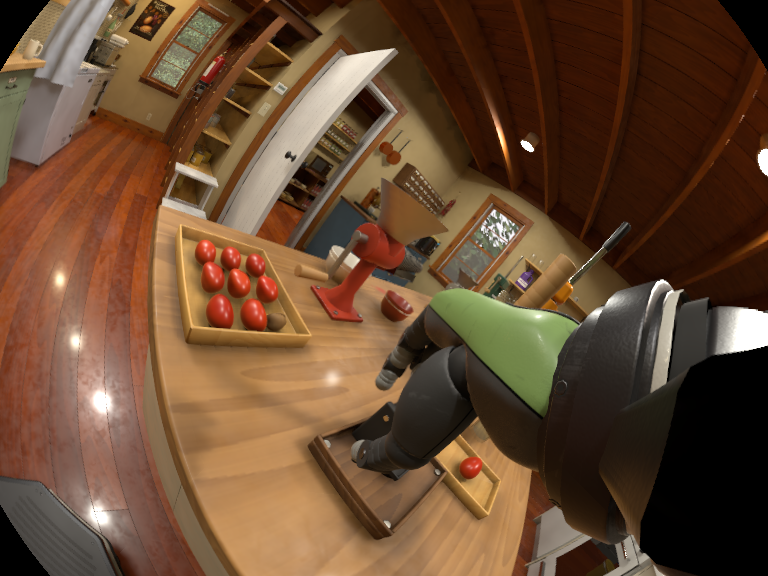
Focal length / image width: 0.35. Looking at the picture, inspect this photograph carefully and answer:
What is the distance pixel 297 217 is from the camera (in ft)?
14.83

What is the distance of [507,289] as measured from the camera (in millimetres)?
3278

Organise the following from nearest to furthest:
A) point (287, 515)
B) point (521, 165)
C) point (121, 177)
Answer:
point (287, 515)
point (121, 177)
point (521, 165)

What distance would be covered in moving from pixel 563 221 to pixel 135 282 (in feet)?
14.33

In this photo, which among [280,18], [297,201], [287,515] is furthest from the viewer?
[297,201]

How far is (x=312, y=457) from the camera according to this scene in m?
0.25

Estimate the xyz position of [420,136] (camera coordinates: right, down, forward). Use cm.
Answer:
(45.2, -187.4, 290.1)

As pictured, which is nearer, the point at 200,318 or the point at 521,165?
the point at 200,318

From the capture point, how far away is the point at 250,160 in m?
1.94

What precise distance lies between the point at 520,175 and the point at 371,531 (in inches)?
156.65

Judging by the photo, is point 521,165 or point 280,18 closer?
point 280,18

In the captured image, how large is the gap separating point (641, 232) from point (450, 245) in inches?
103.15

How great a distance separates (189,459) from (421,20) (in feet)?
9.47

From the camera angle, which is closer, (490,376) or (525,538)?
(490,376)

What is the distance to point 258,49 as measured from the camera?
1319 mm

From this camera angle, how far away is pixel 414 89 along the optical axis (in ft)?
7.72

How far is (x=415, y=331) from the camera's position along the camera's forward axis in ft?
0.52

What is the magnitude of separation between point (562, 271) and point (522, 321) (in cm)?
20.4

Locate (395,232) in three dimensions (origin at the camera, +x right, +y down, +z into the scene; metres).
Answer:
(0.024, -0.114, 0.536)

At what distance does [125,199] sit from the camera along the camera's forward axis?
4.534 ft

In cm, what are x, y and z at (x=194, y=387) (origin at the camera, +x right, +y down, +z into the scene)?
(-20.3, 10.6, 22.0)

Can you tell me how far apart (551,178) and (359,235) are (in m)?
2.85

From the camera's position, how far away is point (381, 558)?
0.18 m
